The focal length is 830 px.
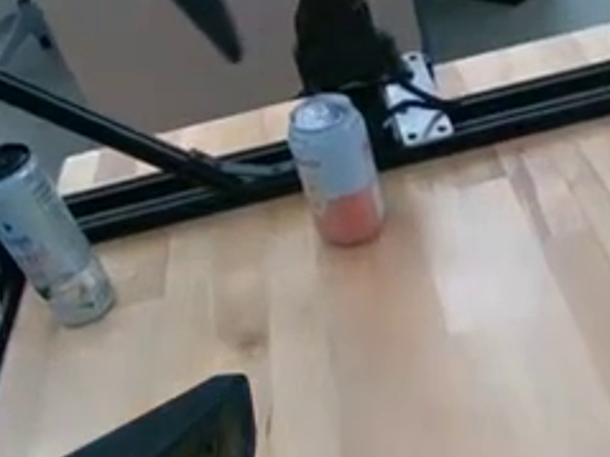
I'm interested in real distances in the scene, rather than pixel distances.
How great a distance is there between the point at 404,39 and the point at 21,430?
165.6 centimetres

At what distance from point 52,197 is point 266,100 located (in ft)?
4.91

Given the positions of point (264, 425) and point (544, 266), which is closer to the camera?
point (264, 425)

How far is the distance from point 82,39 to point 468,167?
1.58m

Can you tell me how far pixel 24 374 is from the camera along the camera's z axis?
74.2 cm

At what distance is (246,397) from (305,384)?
21.11 inches

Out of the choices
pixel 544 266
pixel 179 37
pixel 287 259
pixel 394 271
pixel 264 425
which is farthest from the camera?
pixel 179 37

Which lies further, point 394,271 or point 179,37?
point 179,37

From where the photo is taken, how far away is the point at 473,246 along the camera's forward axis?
706mm

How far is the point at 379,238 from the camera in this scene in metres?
0.75

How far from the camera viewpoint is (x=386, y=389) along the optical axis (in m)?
0.61

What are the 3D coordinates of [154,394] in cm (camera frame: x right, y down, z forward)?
(-11.4, 13.0, 67.4)

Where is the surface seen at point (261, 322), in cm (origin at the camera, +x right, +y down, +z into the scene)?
(-3.3, 7.9, 70.5)

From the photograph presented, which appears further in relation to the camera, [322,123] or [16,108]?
[16,108]

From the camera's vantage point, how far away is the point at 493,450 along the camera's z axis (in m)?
0.53

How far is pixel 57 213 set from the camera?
0.72 metres

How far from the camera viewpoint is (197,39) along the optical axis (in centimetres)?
213.5

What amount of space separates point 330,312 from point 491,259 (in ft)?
0.47

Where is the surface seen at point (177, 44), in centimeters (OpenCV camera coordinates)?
(-29.4, -44.1, 213.5)

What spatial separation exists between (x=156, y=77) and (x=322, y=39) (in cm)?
152.3

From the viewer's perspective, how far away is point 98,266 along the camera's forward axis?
2.531ft

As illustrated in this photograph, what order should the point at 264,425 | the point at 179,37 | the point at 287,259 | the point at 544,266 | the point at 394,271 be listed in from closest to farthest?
the point at 264,425, the point at 544,266, the point at 394,271, the point at 287,259, the point at 179,37

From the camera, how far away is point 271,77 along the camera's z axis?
214.4cm
